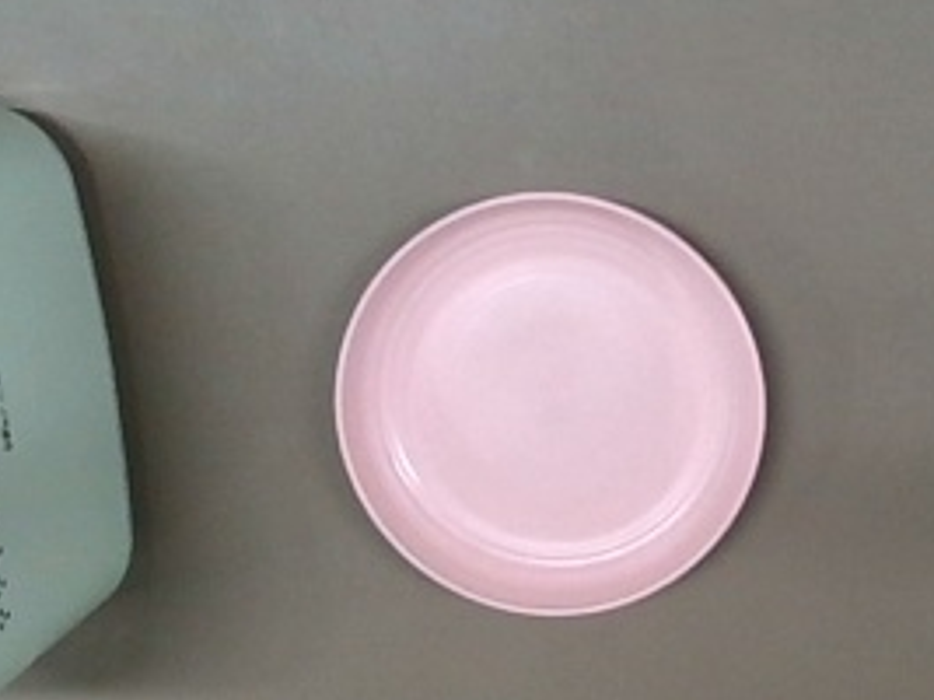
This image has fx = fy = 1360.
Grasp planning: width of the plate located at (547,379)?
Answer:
Around 0.200 m, I'd say.
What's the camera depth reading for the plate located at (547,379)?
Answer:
0.643 m, roughly.
